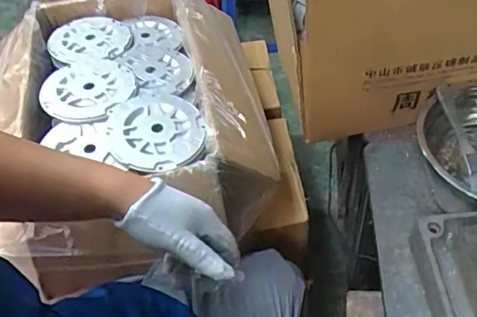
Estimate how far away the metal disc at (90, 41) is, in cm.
85.5
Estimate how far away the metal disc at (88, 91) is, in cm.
74.8
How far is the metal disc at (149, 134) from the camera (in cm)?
69.5
